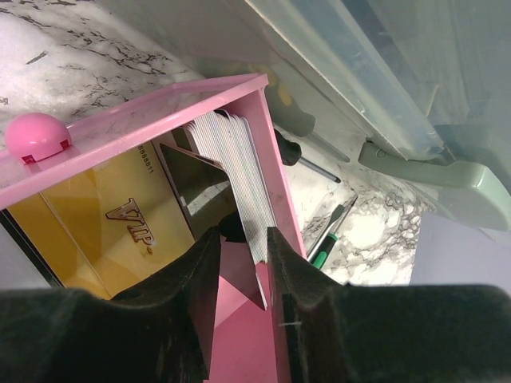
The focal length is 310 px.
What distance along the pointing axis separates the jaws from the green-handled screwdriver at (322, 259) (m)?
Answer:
0.055 m in the pointing direction.
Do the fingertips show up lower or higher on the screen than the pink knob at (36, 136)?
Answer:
The fingertips are lower in the photo.
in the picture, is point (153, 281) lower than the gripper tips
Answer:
Yes.
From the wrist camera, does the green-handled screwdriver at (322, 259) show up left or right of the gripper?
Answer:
The green-handled screwdriver at (322, 259)? right.
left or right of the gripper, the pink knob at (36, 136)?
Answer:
That's left.
